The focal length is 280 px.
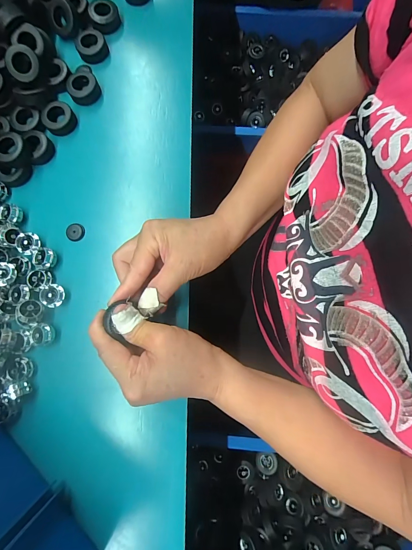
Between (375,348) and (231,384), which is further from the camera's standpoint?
(231,384)

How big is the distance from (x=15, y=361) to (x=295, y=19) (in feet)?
2.69

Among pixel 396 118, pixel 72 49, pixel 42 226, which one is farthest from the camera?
pixel 72 49

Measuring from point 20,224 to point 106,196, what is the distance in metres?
0.11

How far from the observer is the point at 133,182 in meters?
0.34

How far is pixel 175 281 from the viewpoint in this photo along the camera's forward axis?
25.6cm

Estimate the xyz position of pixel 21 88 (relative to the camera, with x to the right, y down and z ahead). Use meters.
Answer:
(-0.228, -0.231, 0.348)

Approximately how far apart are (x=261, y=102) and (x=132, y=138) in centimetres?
34.9

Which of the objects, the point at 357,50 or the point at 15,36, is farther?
the point at 15,36

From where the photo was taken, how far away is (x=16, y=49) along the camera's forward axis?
0.34 metres

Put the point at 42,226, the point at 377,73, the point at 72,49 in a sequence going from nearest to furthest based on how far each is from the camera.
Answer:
the point at 377,73 → the point at 42,226 → the point at 72,49

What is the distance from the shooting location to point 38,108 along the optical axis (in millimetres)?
356

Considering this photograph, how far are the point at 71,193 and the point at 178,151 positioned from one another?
0.461ft

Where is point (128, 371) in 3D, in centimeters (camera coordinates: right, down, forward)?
(-6.3, 7.8, 22.8)

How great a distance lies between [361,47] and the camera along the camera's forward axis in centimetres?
21.4

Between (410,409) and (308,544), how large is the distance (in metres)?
0.40

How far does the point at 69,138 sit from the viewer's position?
360 millimetres

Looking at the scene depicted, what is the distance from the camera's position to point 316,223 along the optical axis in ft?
0.73

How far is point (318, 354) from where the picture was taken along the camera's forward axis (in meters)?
0.23

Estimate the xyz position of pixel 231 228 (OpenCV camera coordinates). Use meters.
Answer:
(0.025, -0.044, 0.271)

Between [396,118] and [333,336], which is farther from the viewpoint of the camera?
[333,336]

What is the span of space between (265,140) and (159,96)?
15.5 cm

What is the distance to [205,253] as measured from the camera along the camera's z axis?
25.7 centimetres
